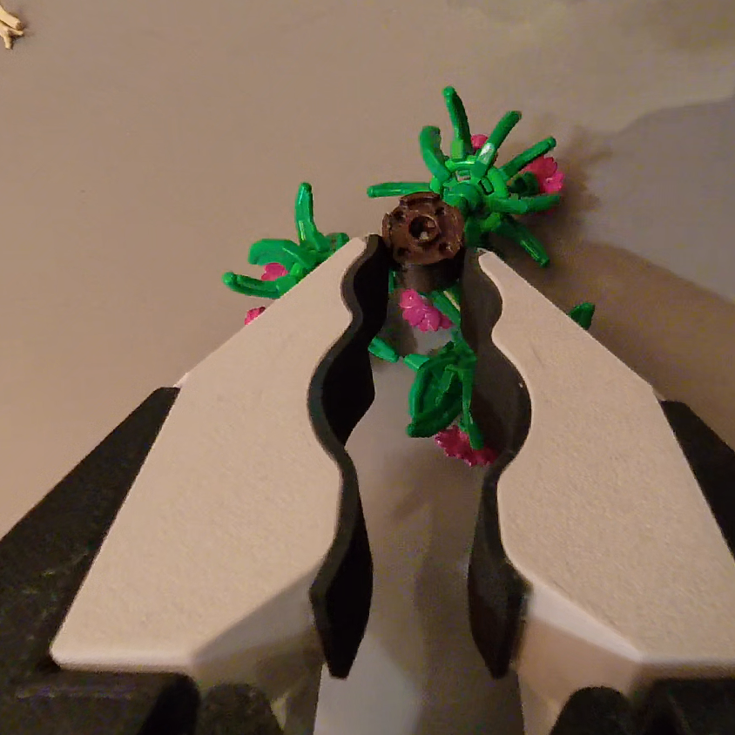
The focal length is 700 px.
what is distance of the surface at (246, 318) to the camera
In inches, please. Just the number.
7.1
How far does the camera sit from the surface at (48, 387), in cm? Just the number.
18.7
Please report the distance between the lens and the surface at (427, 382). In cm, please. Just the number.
15.2
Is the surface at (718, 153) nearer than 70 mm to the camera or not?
Nope
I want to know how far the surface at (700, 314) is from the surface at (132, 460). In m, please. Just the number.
0.134
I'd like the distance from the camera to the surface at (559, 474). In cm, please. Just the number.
8.2
